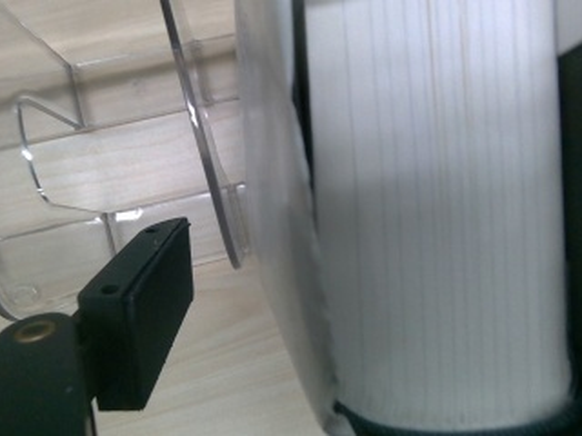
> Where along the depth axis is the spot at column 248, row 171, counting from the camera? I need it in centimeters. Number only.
25.3
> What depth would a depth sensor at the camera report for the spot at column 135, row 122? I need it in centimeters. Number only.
25.2
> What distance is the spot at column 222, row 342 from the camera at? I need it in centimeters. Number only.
25.8
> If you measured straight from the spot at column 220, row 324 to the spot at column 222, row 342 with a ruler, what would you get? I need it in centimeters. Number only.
1.2
